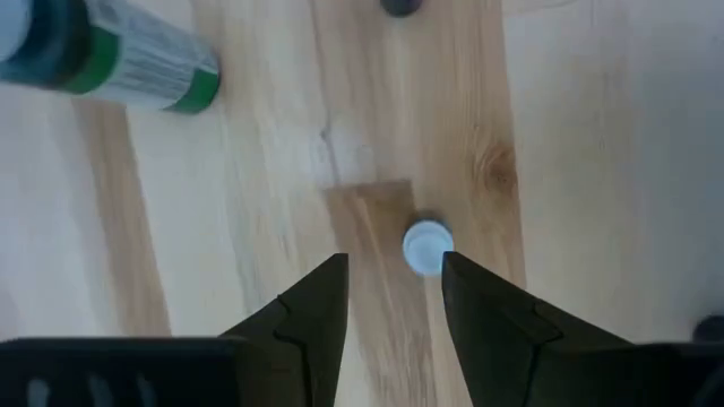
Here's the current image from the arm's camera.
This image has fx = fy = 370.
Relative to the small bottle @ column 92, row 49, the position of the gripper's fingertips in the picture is lower.
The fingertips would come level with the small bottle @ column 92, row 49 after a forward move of 0.6 in.
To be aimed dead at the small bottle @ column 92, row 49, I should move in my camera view up.
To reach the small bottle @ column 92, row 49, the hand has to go left.
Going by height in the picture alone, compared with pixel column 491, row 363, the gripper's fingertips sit higher.
